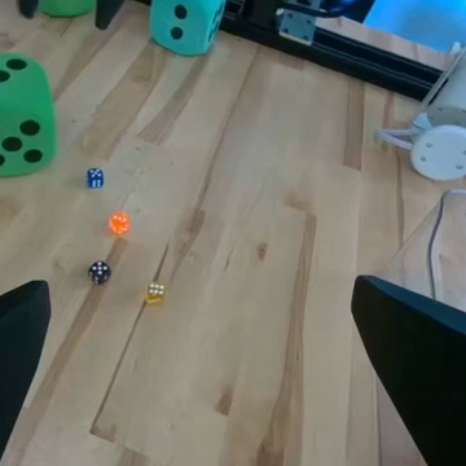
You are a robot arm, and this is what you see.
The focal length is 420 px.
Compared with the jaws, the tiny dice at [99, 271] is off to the left.
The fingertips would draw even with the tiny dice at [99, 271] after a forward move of 8 inches.
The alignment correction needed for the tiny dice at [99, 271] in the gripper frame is 3 inches to the left and 4 inches down.
